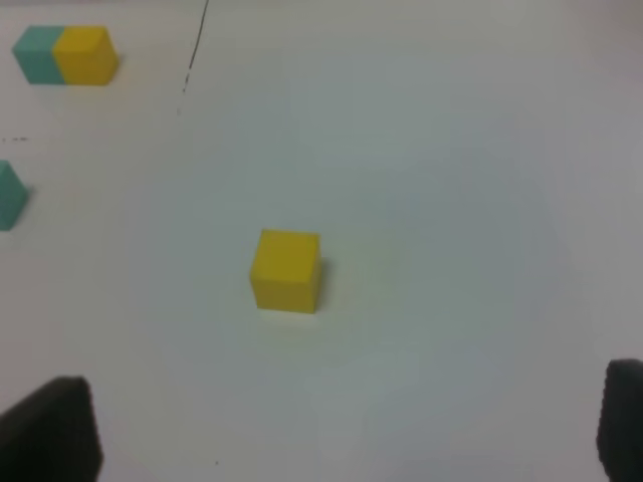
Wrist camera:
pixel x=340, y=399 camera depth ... 0.348m
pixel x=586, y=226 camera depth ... 0.411m
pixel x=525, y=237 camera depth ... 0.410m
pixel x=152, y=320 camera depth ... 0.390m
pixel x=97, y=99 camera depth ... 0.537m
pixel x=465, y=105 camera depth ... 0.498m
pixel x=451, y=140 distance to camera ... 0.474m
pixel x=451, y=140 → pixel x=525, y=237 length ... 0.106m
